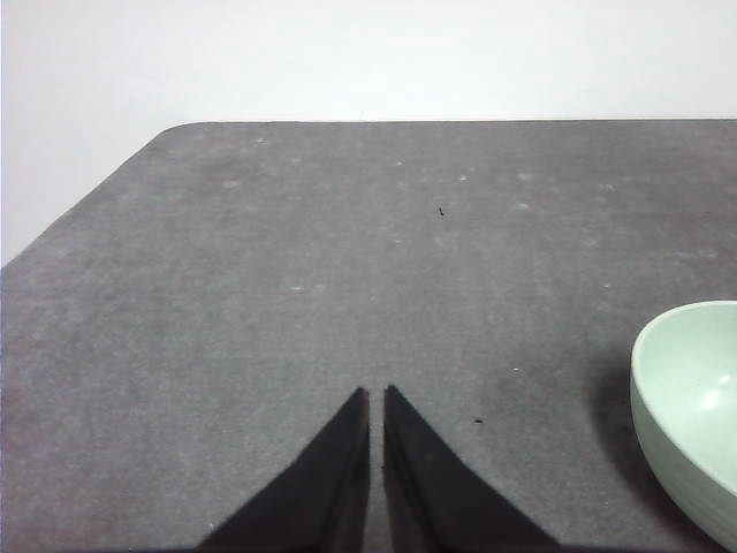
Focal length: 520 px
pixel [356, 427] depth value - 100 mm
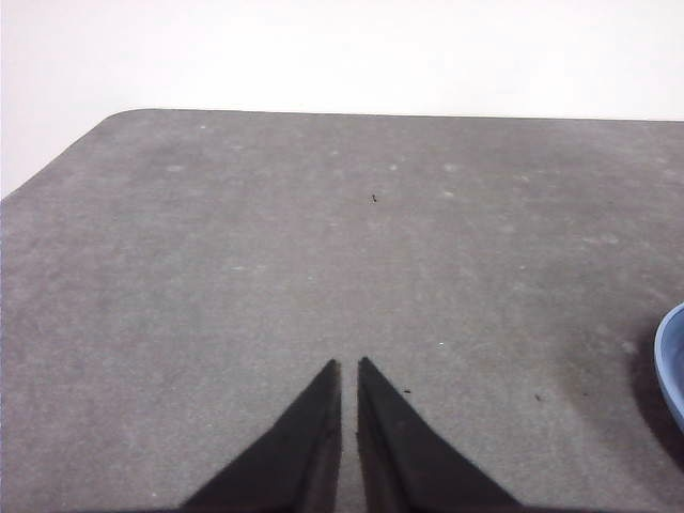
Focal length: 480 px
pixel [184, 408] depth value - 258 mm
